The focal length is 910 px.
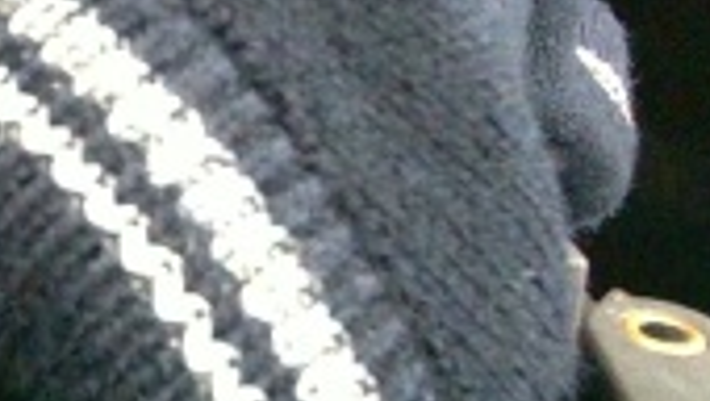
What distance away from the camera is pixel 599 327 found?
8.4 cm

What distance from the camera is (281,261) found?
0.064 metres

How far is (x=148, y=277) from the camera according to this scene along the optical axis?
6.1 centimetres

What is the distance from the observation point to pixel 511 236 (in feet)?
0.237

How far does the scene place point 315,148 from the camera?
0.065 meters

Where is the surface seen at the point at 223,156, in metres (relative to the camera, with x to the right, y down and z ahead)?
(-0.009, -0.003, 0.062)

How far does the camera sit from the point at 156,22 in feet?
0.199

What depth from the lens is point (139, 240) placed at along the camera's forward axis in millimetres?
61

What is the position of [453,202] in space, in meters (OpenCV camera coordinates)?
(0.007, 0.000, 0.070)

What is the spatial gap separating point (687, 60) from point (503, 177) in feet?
4.004

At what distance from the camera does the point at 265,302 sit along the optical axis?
0.064 meters

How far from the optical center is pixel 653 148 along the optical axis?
1267 mm

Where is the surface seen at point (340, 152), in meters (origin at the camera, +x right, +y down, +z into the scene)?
(-0.001, -0.003, 0.066)
